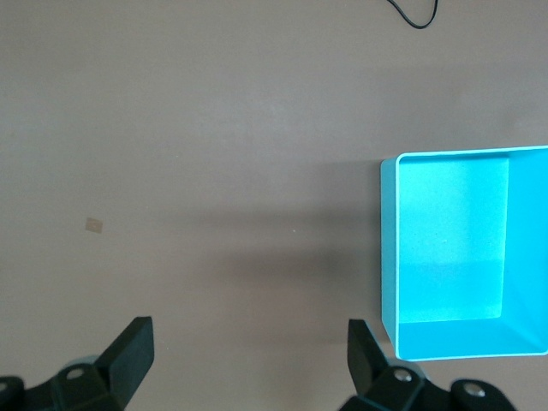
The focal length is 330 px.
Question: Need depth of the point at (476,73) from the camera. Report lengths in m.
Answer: about 0.542 meters

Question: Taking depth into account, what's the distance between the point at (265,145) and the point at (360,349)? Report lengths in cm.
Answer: about 46.4 centimeters

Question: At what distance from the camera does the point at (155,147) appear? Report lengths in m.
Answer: about 0.560 meters

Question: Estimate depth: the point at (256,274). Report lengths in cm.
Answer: about 59.2 centimeters

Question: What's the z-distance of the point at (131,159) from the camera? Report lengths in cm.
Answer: about 56.3 centimeters

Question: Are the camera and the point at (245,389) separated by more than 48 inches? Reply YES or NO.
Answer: NO

